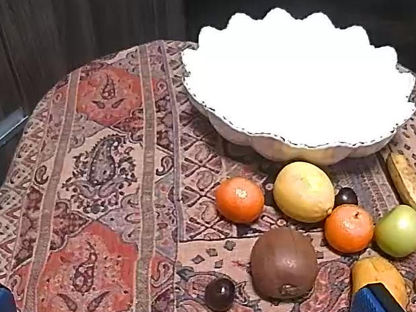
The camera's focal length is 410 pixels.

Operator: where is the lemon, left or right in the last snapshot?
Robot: right
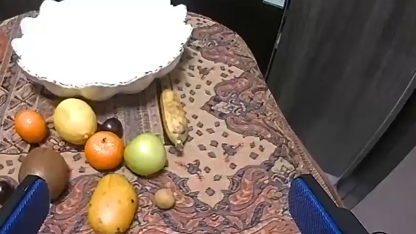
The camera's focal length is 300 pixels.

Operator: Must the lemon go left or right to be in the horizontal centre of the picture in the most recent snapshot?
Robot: right
